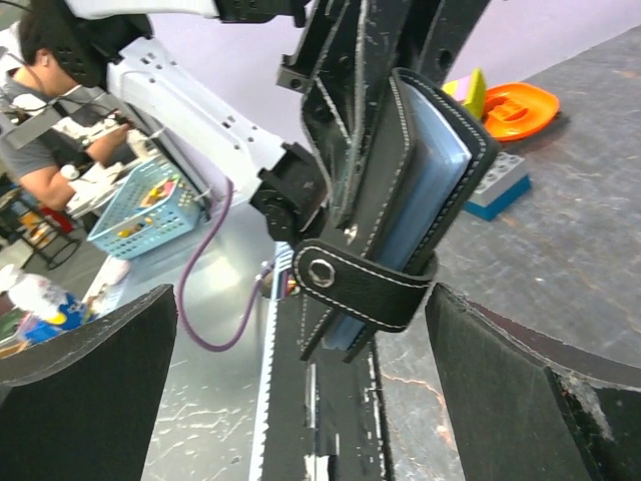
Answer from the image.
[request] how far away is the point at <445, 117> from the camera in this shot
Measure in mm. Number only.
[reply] 151
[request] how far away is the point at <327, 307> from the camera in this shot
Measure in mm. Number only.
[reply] 162
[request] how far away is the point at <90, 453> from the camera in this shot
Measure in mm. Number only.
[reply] 87
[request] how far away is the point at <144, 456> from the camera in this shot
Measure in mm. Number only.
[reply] 117
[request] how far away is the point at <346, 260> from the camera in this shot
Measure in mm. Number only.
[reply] 141
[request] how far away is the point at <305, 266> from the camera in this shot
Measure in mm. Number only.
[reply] 148
